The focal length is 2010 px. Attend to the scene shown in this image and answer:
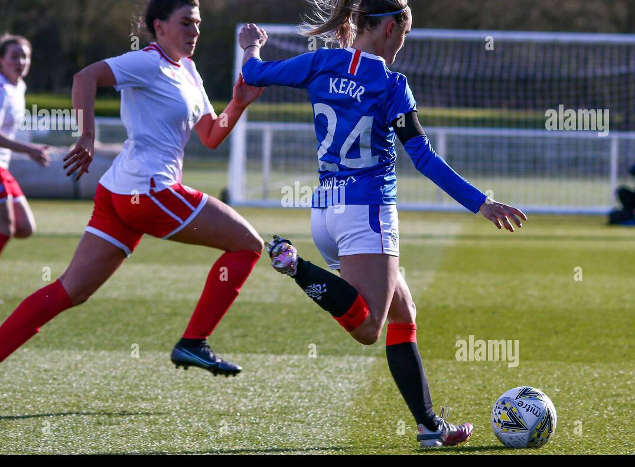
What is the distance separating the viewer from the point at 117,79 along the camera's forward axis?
9815 mm

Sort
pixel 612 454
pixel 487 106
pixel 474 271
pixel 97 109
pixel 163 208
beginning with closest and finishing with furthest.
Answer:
pixel 612 454 < pixel 163 208 < pixel 474 271 < pixel 487 106 < pixel 97 109

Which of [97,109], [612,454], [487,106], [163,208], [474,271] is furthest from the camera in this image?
[97,109]

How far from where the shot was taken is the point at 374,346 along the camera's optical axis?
14.2 m

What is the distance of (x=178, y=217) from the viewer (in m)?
10.1

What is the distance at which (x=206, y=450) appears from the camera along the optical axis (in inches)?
341

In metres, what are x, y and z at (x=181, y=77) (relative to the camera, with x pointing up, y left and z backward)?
(0.81, 0.70, -10.39)

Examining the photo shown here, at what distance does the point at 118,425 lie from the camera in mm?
9525

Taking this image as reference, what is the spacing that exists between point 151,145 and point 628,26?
5970 cm

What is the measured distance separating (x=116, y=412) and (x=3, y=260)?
1304cm

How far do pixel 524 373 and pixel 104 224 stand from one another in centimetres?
339

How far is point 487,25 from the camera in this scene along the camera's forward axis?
243ft

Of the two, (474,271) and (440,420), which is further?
(474,271)

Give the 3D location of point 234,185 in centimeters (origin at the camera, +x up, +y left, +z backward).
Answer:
(89, 155, -3724)

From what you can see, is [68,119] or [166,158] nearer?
[166,158]

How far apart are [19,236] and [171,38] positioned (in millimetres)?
7446

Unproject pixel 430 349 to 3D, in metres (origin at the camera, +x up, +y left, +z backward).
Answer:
(-0.80, -0.78, -13.76)

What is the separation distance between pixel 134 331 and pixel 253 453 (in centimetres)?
642

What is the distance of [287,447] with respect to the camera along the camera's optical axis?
8.76 metres

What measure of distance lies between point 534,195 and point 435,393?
31.4 meters

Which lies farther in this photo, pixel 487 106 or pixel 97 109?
pixel 97 109

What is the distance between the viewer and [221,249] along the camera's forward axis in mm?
10320
